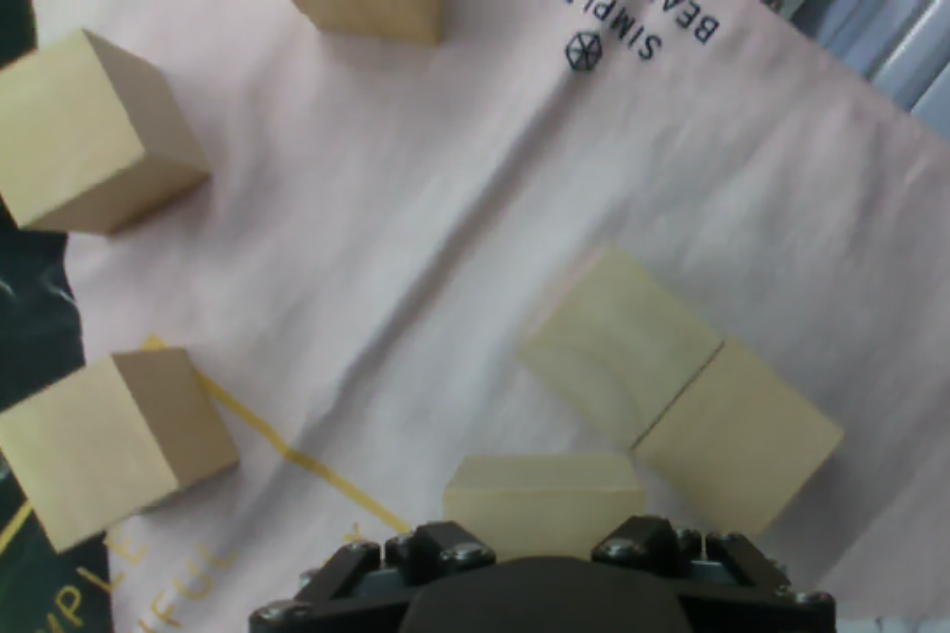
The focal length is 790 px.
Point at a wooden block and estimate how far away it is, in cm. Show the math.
Location: (113, 440)
Edges: (78, 371), (146, 505)
Span in the image = √((146 − 78)² + (505 − 371)²) = 150 px
Actual span ≈ 6.0 cm
Distance = focal length × actual span / span in the image = 790 × 6.0 / 150 = 31.6 cm
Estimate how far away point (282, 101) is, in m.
0.37
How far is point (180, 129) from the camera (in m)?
0.36
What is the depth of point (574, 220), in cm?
37.0
